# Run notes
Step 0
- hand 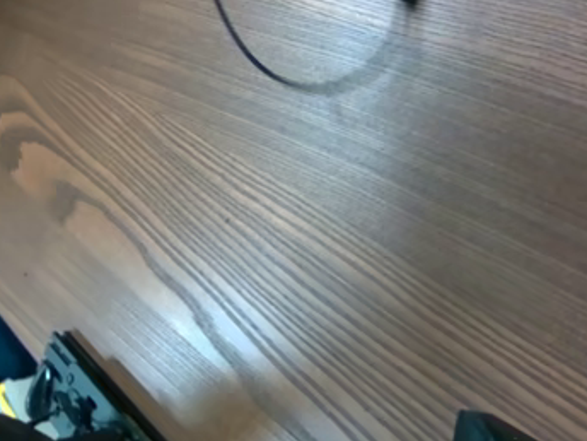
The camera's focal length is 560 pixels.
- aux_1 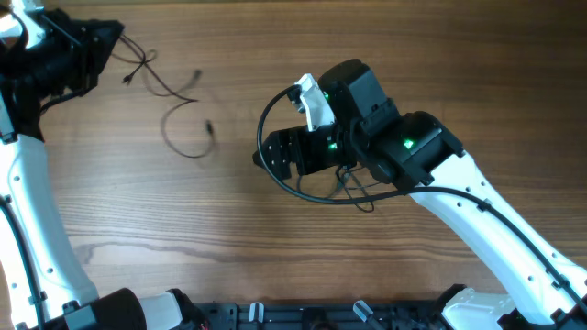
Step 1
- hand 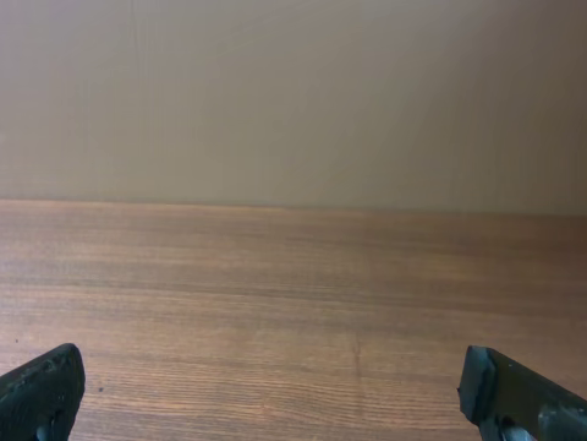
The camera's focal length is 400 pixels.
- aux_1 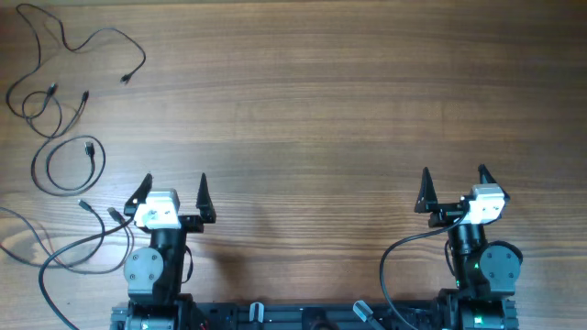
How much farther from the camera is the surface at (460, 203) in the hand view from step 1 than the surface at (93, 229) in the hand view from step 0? 116 millimeters
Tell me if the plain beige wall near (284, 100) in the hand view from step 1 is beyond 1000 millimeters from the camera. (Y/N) N
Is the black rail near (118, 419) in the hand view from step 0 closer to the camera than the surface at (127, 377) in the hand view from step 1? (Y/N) N
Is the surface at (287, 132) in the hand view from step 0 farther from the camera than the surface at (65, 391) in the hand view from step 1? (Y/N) Y
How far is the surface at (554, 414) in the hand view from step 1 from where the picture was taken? ~67 millimeters
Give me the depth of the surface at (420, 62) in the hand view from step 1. ~545 millimeters
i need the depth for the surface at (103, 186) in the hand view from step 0 ~516 millimeters
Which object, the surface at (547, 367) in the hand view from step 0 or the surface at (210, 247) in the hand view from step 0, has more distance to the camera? the surface at (210, 247) in the hand view from step 0
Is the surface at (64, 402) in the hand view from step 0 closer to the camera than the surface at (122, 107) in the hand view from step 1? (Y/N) Y
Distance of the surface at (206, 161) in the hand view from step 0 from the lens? ~454 millimeters
